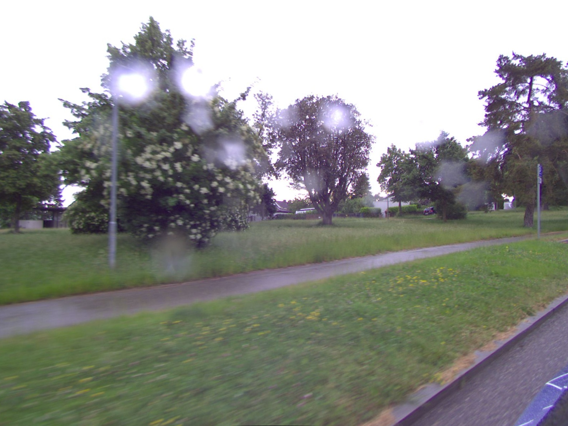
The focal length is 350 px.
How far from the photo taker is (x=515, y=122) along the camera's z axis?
2569 cm

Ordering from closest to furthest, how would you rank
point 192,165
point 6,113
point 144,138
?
point 144,138 → point 192,165 → point 6,113

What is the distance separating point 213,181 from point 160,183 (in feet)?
4.43

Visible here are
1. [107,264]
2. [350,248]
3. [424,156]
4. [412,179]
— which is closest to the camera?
[107,264]

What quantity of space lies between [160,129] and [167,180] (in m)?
1.52

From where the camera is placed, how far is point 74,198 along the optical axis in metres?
12.3

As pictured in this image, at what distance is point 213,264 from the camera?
25.1 ft

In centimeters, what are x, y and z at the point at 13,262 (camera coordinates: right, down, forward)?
(-553, 97, 706)

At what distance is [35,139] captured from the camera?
2519cm

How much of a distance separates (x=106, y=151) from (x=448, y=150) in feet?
114

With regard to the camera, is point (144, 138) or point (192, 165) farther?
point (192, 165)

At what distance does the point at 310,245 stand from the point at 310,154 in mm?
19559

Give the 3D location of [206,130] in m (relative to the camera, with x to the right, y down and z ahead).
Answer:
(-1.99, -2.06, 9.01)

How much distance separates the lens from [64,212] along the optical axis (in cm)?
2041

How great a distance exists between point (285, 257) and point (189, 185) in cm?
314

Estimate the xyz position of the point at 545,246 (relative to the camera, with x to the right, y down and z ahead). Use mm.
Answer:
(8099, 996, 11164)

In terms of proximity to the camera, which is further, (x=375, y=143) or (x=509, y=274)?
(x=375, y=143)

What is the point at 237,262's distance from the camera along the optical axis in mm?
8152

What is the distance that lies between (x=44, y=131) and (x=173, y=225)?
23278 mm

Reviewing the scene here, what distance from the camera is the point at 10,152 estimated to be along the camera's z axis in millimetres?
23750

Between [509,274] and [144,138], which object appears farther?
[144,138]

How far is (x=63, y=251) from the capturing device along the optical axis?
8358 millimetres

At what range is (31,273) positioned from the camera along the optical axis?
235 inches
